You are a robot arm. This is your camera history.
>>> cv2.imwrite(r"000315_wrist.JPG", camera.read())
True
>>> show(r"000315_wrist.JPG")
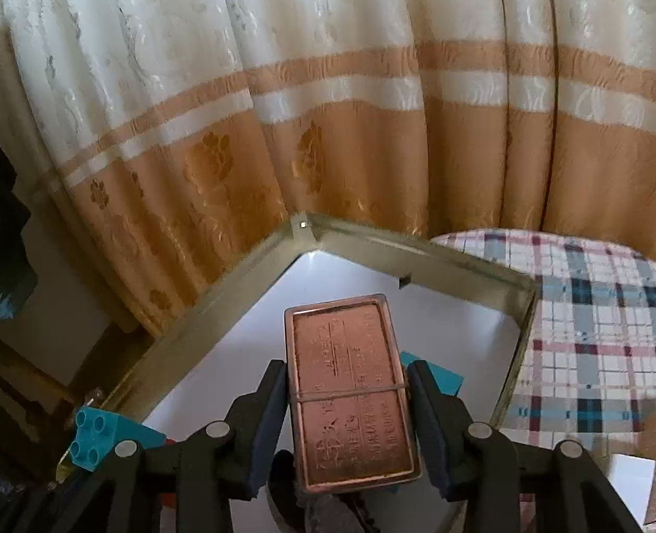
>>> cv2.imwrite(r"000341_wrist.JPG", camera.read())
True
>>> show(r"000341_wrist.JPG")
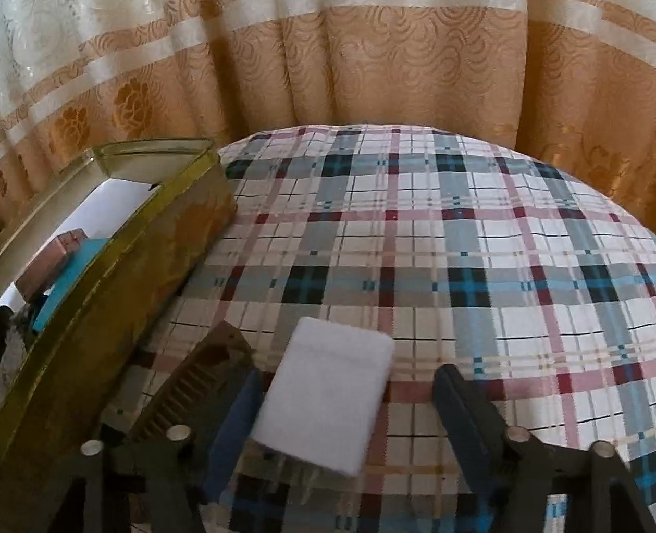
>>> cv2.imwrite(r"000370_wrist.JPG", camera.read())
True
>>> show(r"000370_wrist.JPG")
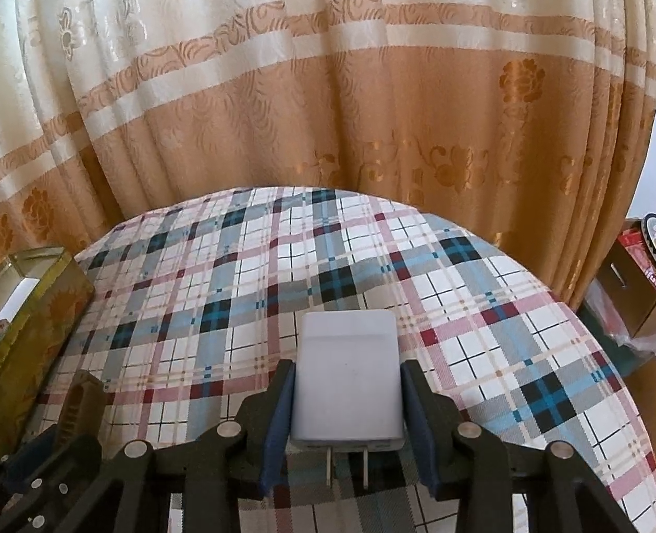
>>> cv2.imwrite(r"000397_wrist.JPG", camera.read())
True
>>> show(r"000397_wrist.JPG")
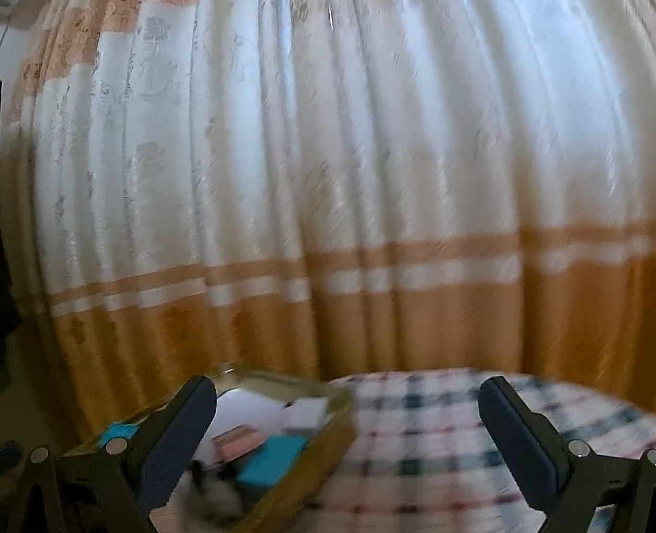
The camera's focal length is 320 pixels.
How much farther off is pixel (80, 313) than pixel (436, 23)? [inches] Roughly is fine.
around 12 in
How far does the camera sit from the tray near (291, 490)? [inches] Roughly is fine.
around 8 in
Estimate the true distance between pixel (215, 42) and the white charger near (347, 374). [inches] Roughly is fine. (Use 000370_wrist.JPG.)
around 14 in
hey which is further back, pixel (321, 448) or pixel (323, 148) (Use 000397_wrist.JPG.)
pixel (323, 148)
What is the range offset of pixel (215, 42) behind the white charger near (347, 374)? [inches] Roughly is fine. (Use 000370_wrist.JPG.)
around 6 in
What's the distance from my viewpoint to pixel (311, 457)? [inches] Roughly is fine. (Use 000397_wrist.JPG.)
around 9 in
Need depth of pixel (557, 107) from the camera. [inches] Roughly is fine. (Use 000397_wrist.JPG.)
around 16 in
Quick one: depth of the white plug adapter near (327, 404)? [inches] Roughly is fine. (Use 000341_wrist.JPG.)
around 4 in
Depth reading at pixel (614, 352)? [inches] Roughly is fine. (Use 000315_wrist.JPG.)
around 6 in
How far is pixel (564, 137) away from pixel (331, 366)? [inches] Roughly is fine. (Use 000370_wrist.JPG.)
around 19 in
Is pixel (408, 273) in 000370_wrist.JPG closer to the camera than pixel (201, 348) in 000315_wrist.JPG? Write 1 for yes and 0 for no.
1
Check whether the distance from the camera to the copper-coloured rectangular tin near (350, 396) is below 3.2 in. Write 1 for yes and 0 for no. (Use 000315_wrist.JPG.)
0
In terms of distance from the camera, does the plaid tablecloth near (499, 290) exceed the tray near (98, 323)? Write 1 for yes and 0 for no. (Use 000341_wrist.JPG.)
1
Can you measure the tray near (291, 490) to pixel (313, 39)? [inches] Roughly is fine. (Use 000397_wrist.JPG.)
around 23 in
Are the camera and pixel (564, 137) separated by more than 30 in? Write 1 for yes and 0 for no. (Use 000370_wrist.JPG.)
0
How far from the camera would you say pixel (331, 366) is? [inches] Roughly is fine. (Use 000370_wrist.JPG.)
around 4 in
